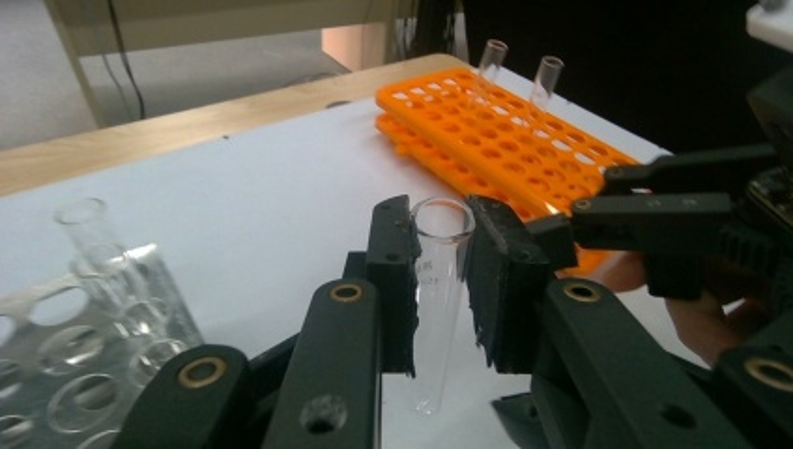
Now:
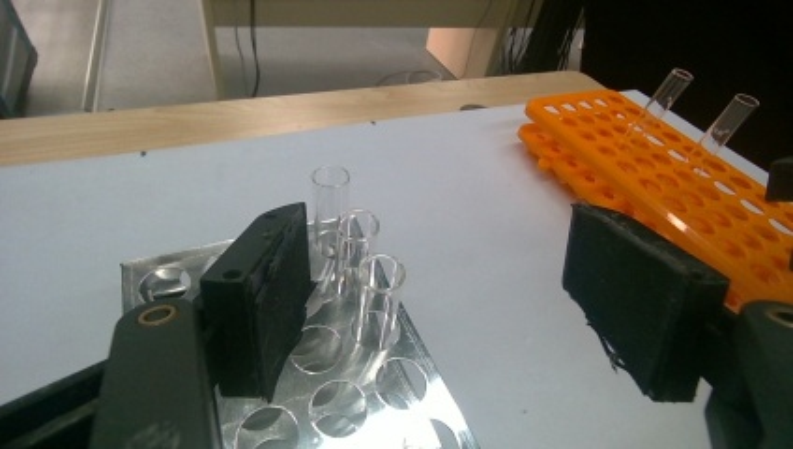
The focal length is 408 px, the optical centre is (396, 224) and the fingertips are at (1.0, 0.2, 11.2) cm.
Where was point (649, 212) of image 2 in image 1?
[495, 182]
